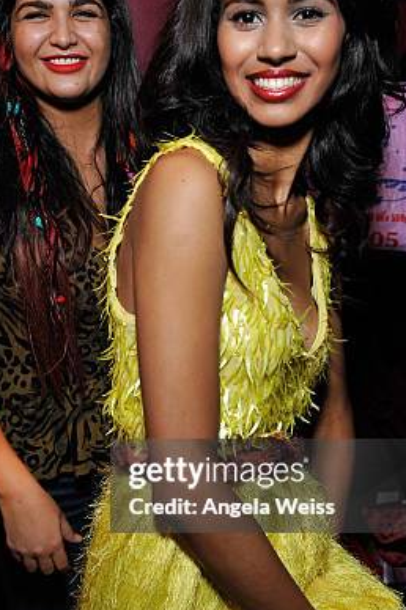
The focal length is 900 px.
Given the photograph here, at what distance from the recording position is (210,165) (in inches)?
45.9

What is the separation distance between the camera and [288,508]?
138cm

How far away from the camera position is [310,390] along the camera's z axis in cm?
145

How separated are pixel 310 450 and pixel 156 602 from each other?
0.52 meters

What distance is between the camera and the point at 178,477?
3.76 feet

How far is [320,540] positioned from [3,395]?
0.68 meters

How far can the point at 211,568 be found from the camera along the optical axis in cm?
119

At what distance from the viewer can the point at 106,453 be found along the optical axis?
1795 millimetres

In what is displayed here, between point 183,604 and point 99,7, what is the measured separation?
1.18 m

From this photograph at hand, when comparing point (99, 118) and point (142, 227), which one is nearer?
point (142, 227)

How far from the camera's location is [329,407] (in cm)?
170

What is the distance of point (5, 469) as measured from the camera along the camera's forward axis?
1616 mm

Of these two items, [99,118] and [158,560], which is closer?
[158,560]

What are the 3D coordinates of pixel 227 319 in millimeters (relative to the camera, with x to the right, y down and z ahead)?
(33, 20, 1208)

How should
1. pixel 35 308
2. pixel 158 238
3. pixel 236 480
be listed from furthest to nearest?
pixel 35 308 > pixel 236 480 > pixel 158 238

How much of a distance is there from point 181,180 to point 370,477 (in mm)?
1367

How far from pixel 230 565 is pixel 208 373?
0.85 feet

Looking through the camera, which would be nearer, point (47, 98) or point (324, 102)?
point (324, 102)

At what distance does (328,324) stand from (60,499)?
70cm

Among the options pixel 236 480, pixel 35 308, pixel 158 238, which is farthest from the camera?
pixel 35 308

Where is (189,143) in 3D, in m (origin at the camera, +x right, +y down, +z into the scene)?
(-0.02, -0.21, 1.19)

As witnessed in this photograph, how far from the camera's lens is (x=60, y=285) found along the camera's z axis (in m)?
1.69

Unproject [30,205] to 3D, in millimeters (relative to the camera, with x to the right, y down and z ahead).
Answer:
(-330, -191, 1712)
